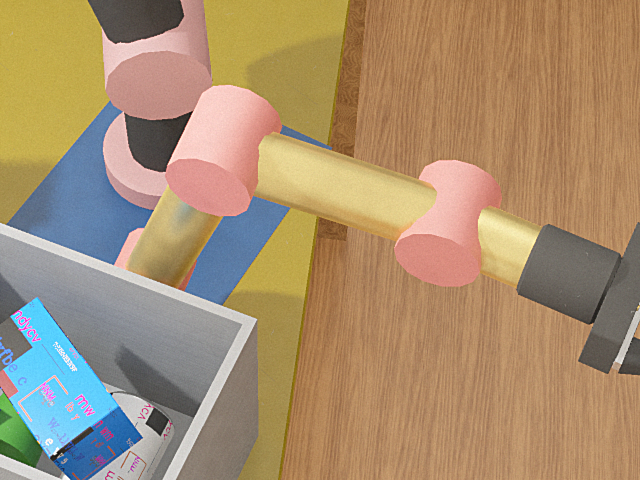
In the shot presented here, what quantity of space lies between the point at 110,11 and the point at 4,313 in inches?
12.03

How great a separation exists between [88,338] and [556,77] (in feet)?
5.570

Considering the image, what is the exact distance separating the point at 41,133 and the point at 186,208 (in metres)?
0.477

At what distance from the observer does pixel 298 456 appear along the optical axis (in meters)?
2.311

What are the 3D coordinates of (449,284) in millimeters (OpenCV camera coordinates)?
(104, 36, 1114)

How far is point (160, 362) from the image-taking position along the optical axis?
50.18 inches

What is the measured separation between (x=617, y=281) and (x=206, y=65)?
1.520ft

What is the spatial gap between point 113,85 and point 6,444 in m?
0.348

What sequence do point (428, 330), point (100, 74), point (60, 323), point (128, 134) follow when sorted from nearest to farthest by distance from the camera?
point (60, 323)
point (128, 134)
point (100, 74)
point (428, 330)

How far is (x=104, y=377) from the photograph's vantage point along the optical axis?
135.2cm

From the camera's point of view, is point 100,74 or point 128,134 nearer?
point 128,134

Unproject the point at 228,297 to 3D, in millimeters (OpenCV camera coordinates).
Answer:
(-94, 59, 1425)

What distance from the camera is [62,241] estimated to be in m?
1.456

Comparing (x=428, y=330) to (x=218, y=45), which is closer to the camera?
(x=218, y=45)

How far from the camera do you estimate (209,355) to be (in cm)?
122.4

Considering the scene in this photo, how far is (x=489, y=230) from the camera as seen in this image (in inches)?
42.57

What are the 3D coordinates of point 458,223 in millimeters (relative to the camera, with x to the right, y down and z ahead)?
(107, -13, 1073)

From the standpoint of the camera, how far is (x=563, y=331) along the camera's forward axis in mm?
2461

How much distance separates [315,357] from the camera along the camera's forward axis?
2416 mm

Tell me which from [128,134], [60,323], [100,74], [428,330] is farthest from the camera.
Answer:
[428,330]

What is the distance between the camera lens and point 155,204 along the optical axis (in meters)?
1.468

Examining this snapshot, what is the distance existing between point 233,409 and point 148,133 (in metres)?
0.354
